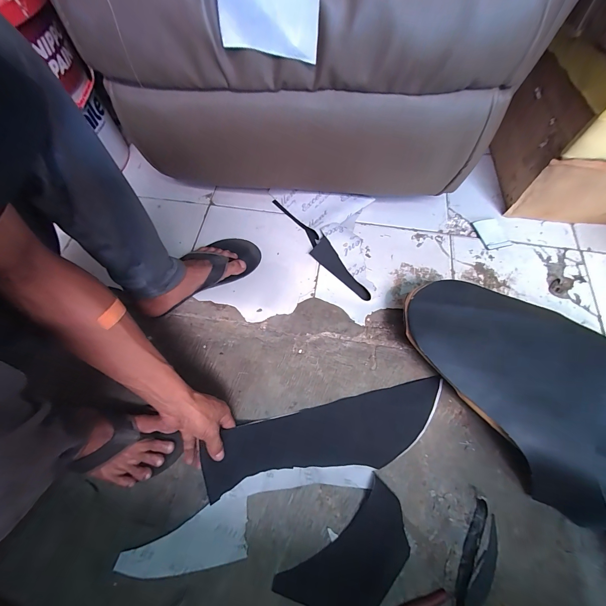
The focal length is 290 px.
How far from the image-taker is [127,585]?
1.367 ft

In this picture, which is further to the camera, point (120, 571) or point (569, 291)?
point (569, 291)

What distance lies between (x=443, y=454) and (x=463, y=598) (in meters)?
0.187

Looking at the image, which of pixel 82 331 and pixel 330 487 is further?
pixel 330 487

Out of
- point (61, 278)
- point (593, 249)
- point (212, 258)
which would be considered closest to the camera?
point (61, 278)

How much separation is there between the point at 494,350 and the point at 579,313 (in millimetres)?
305

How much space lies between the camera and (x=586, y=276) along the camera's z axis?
2.119 ft

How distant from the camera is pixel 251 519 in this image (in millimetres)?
457

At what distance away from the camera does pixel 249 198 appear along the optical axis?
0.738m

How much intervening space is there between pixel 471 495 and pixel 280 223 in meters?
0.653

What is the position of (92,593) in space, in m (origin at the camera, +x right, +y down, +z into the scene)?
(-0.301, 0.416, 0.411)

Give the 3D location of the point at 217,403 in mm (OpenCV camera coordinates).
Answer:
(-135, 160, 456)

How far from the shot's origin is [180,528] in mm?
448

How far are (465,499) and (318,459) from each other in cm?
24.8

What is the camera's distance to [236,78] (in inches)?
17.69

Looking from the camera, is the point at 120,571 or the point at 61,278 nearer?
the point at 61,278

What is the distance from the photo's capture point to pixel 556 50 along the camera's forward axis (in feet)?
2.137

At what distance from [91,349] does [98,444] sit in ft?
0.641

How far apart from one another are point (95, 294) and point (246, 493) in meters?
0.378

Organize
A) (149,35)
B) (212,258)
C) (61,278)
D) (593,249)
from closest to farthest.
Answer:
(61,278) → (149,35) → (212,258) → (593,249)

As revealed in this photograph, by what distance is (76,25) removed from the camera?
41.5 centimetres

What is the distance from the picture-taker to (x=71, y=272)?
0.339 m

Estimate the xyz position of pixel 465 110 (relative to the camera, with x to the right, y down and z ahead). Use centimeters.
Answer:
(27.5, -32.6, 48.7)
